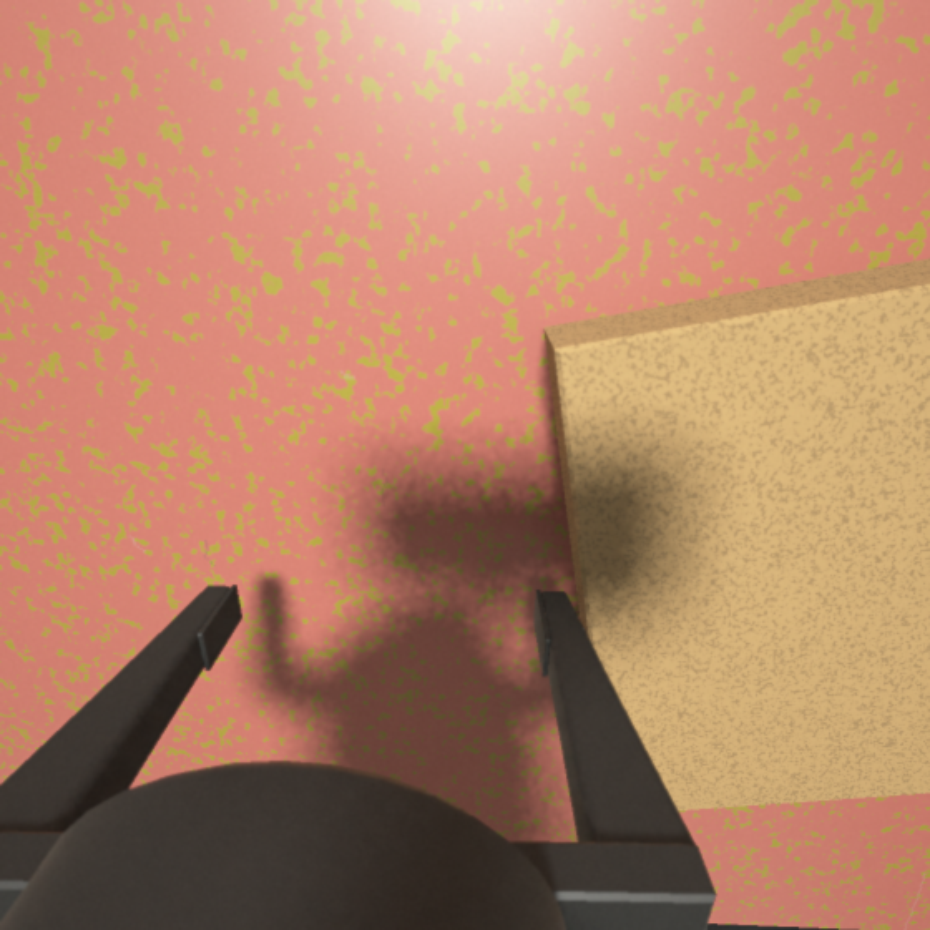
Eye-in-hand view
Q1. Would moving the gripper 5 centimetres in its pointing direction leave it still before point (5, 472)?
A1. no

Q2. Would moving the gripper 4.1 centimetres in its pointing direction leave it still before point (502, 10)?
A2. no

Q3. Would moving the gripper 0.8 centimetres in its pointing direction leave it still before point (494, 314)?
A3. yes

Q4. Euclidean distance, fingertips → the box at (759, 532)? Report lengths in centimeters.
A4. That's about 7 centimetres.

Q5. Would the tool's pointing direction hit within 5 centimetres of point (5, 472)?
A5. no

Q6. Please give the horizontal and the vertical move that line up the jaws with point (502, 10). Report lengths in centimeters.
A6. 2 centimetres right and 11 centimetres up in the gripper's frame.

